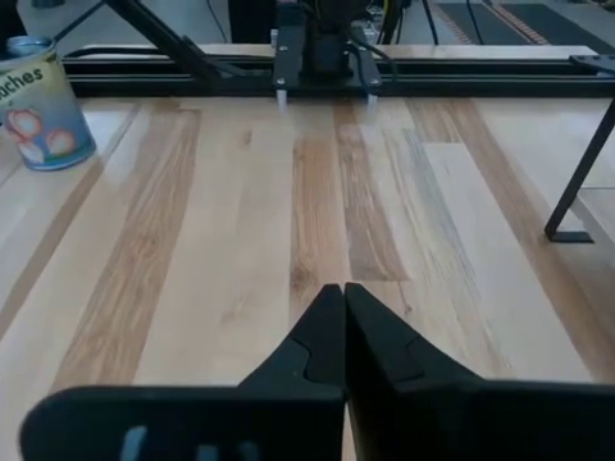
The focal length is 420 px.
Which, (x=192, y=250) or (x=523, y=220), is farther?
(x=523, y=220)

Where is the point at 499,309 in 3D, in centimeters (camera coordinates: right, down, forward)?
(12.7, 5.2, 28.0)

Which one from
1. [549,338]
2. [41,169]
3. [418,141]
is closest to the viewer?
[549,338]

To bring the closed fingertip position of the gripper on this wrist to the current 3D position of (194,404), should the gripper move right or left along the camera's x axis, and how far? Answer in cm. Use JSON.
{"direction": "left", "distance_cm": 1.7}

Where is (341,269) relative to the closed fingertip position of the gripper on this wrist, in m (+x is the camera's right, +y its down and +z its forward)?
(0.017, 0.009, 0.194)

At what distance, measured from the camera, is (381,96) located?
20.06 inches

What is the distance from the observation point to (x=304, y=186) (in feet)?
1.235

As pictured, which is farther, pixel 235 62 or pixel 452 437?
pixel 235 62

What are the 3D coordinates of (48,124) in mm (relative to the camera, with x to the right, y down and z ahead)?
(-228, -93, 357)

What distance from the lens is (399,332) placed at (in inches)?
3.02

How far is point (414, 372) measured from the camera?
6.2 centimetres

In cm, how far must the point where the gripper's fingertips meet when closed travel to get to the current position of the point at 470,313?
19.9

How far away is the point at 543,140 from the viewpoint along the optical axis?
44.5cm

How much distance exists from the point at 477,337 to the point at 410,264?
0.070 meters

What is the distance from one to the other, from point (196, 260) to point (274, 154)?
154mm

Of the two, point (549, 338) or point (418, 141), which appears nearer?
point (549, 338)

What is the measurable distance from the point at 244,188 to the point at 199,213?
4.8 centimetres

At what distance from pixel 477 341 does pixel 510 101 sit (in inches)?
14.30

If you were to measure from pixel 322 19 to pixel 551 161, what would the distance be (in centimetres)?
27.8

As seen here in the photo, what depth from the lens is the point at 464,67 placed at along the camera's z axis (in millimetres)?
541

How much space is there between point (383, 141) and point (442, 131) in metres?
0.072

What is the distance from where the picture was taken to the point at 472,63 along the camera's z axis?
541 millimetres

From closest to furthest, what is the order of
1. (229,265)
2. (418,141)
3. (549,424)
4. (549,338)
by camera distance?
(549,424) → (549,338) → (229,265) → (418,141)

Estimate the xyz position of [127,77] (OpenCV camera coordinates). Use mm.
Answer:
(-219, -186, 498)

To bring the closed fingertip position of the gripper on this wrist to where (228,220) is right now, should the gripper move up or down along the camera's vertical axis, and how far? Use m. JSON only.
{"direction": "up", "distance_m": 0.027}

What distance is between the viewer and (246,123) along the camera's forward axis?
18.05 inches

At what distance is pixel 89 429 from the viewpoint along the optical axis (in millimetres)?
35
